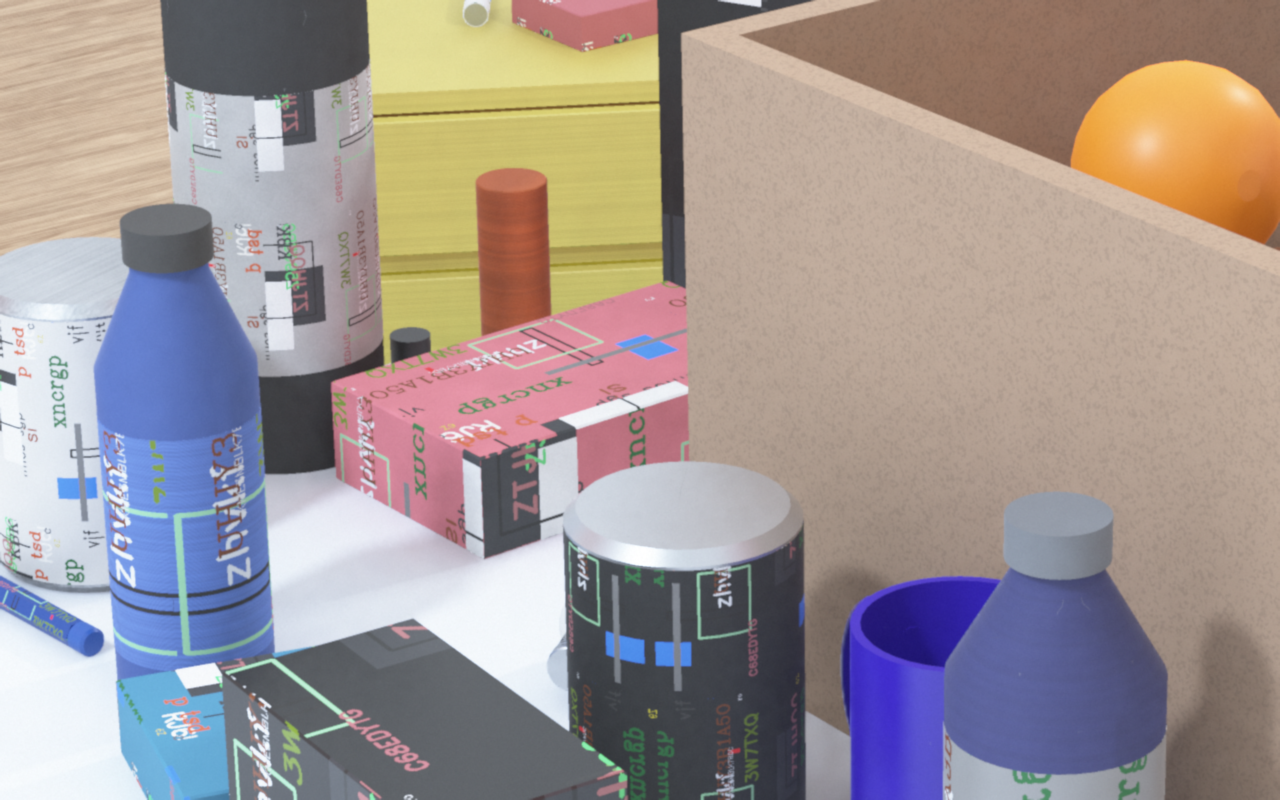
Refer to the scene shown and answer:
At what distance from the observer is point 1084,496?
46.99 inches

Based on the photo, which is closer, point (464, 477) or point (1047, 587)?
point (1047, 587)

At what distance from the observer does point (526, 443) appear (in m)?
1.539

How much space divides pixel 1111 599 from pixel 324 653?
0.824 feet

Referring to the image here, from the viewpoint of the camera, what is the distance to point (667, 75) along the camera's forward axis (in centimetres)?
168.1

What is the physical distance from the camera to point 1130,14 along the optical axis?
58.59 inches

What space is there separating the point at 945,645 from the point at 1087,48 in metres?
0.267

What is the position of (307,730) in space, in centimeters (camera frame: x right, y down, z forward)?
(-9.7, 9.6, 124.7)

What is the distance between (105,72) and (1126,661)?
3702 mm

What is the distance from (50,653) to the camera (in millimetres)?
1480

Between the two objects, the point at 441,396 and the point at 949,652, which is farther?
the point at 441,396

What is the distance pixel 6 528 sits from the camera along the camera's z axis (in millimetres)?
1526

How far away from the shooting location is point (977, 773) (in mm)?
1191

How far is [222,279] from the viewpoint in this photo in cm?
159.2

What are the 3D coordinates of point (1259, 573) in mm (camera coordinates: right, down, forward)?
(176, 49, 1218)

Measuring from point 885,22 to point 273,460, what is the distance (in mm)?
327

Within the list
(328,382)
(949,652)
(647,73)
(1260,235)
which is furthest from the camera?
(647,73)
